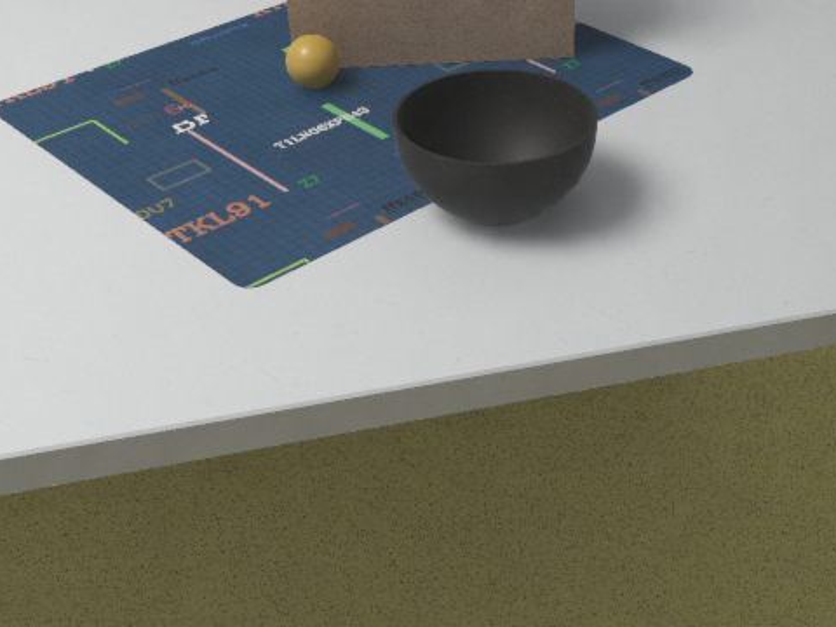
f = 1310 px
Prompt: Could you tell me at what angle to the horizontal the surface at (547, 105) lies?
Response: 79°

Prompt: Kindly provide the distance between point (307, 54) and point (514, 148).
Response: 20cm

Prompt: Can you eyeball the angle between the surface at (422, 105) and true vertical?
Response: 6°

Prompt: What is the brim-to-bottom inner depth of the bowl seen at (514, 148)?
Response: 6cm

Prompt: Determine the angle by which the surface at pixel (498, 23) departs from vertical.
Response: 0°

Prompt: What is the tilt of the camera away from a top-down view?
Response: 54°

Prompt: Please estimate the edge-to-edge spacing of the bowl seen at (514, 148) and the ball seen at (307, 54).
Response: 15cm

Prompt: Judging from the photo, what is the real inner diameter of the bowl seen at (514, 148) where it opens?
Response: 13cm

